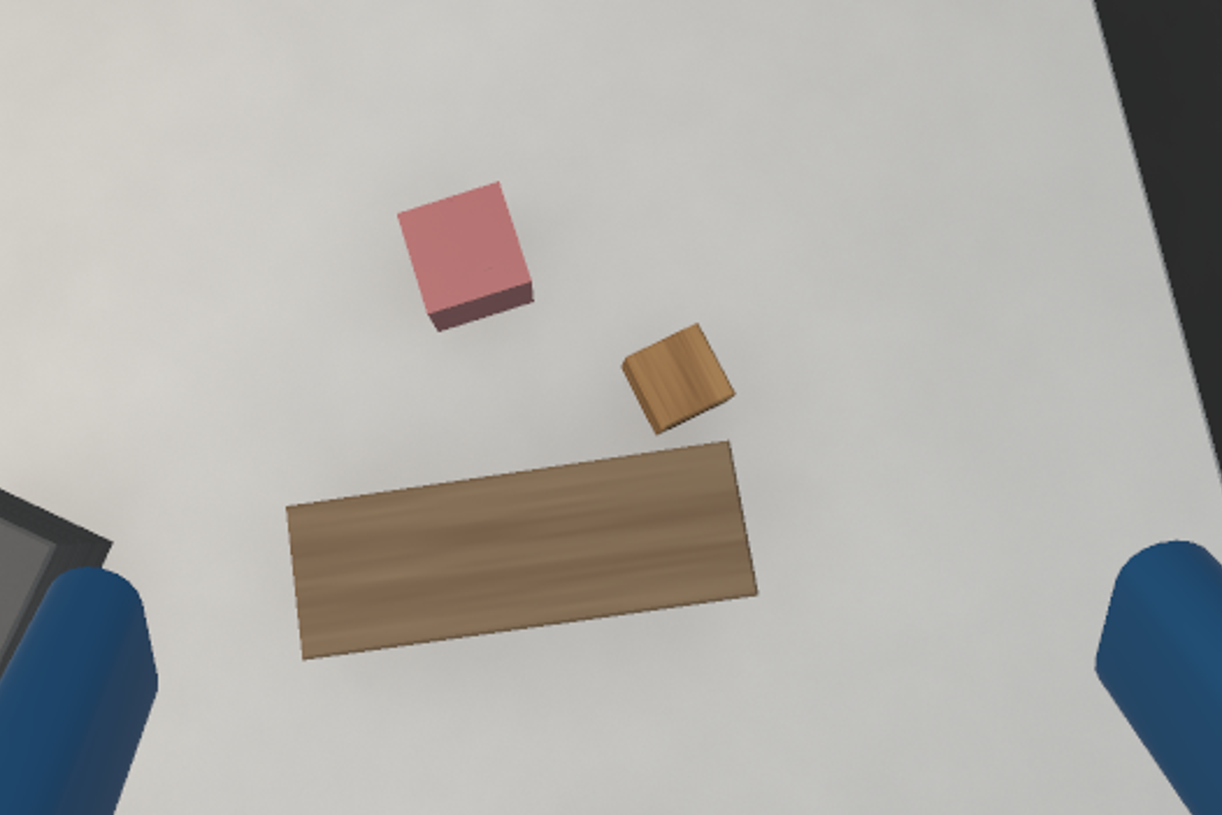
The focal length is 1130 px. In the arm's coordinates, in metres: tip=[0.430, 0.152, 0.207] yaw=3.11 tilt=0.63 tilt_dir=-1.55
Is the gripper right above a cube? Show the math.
Cube: pixel (677, 379)
Spot straight below the gripper: (579, 559)
Offset right in the image ≈ 0.029 m
Offset up in the image ≈ 0.045 m
Image right, in the arm's axes = (cos(yaw), sin(yaw)) = (cos(3.11), sin(3.11)) = (-1.000, 0.032)
Image up, in the arm's axes = (-sin(yaw), cos(yaw)) = (-0.032, -1.000)
Move = offset right * image right + offset up * image up = 0.029 * (-1.000, 0.032) + 0.045 * (-0.032, -1.000) = (-0.030, -0.044) m
Target = tip + move = (0.430, 0.152) + (-0.030, -0.044) = (0.400, 0.108) m
Length of the move = sqrt((-0.030)^2 + (-0.044)^2) = 0.053 m
Lined up (within 0.02 m)? 0.053 >= 0.02, so no
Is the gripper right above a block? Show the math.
Block: pixel (519, 551)
Spot straight below the gripper: (579, 559)
Offset right in the image ≈ -0.014 m
Offset up in the image ≈ 0.002 m
Image right, in the arm's axes = (cos(yaw), sin(yaw)) = (cos(3.11), sin(3.11)) = (-1.000, 0.032)
Image up, in the arm's axes = (-sin(yaw), cos(yaw)) = (-0.032, -1.000)
Move = offset right * image right + offset up * image up = -0.014 * (-1.000, 0.032) + 0.002 * (-0.032, -1.000) = (0.014, -0.002) m
Target = tip + move = (0.430, 0.152) + (0.014, -0.002) = (0.444, 0.150) m
Length of the move = sqrt(0.014^2 + (-0.002)^2) = 0.014 m
Lined up (within 0.02 m)? 0.014 < 0.02, so yes
